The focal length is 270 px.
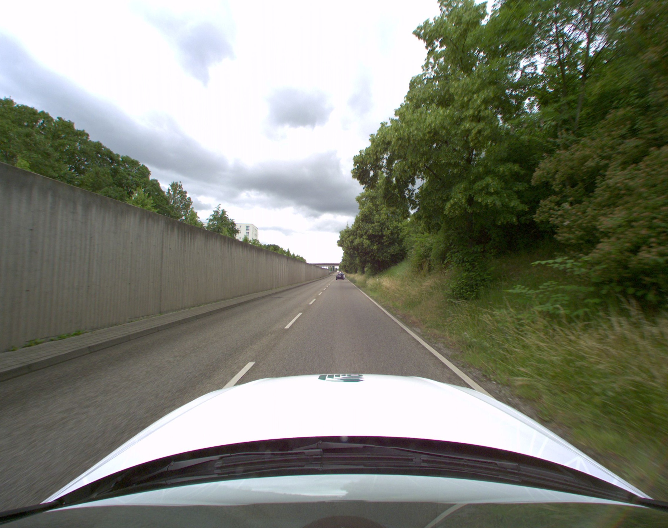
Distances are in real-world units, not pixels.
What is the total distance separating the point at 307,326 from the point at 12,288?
5995mm

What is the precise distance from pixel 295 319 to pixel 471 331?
552 cm

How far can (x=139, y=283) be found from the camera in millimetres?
8136

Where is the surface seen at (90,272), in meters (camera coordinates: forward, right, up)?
(6.53, -5.81, -0.21)

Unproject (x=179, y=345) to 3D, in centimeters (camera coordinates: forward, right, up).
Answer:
(597, -340, -177)

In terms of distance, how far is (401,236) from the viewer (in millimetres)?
25589

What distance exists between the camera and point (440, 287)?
36.1ft

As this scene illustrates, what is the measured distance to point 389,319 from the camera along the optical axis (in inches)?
350

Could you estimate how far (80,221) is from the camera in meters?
6.30

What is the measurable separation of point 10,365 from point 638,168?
9442 millimetres

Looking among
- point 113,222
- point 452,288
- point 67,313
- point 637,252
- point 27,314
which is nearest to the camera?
point 637,252

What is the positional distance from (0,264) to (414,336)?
26.4ft

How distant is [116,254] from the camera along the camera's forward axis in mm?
7262

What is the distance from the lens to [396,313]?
10115 millimetres

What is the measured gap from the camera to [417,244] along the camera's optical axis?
18.4 m

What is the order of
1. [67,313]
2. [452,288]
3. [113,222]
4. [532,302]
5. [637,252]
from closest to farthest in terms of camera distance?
[637,252] < [532,302] < [67,313] < [113,222] < [452,288]

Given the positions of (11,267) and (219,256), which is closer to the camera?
(11,267)

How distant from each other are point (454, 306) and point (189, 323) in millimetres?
8277

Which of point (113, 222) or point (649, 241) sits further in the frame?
point (113, 222)

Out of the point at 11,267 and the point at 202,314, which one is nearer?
the point at 11,267

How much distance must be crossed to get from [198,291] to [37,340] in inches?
247

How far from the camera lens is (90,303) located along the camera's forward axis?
6501mm

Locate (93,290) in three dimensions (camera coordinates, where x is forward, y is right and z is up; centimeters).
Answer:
(660, -580, -63)
